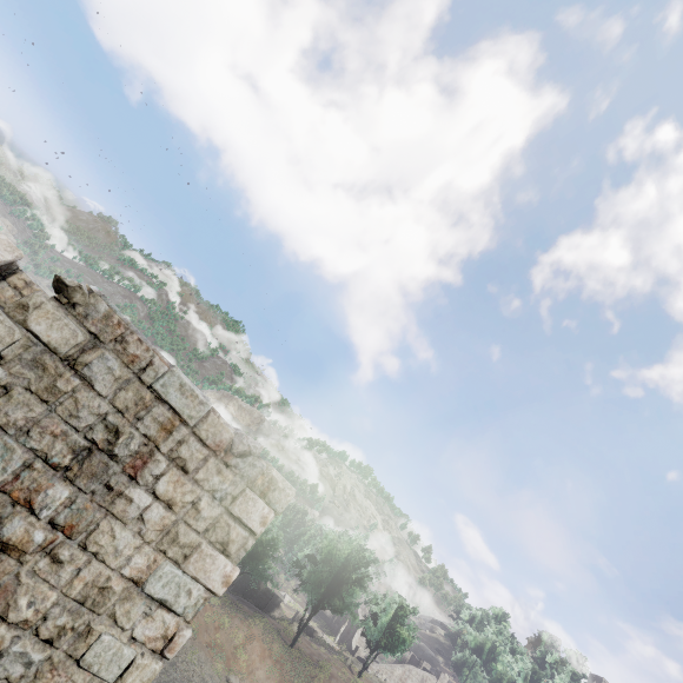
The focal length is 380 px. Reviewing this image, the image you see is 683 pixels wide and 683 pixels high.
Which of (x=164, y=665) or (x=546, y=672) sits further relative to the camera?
(x=546, y=672)

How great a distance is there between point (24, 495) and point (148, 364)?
1.80 metres

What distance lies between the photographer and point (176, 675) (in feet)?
86.2

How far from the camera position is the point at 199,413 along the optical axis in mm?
5122

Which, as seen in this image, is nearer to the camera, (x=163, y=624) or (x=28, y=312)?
(x=28, y=312)

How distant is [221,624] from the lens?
1331 inches

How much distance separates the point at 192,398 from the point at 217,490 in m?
1.33

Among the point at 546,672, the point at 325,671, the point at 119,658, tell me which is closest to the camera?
the point at 119,658

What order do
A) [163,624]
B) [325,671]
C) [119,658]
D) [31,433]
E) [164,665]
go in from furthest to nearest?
[325,671], [164,665], [163,624], [119,658], [31,433]

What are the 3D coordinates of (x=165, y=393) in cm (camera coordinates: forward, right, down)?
(489, -225, 69)

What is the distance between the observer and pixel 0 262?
7187 millimetres

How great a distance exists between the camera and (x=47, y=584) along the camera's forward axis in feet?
13.6

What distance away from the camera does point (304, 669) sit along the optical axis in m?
35.6

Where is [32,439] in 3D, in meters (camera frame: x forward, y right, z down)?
(4.14, -3.32, 1.07)

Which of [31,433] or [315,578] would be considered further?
[315,578]

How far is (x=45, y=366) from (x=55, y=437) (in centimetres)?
79

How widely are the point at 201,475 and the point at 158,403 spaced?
114 centimetres

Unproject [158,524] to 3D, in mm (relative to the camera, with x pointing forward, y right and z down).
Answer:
(4778, -2310, 2327)

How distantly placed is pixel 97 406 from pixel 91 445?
447 millimetres

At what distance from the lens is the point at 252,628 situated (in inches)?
1400

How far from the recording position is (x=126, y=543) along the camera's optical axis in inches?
180

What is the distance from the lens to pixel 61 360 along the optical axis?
4333 mm

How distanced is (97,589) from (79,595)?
165 millimetres
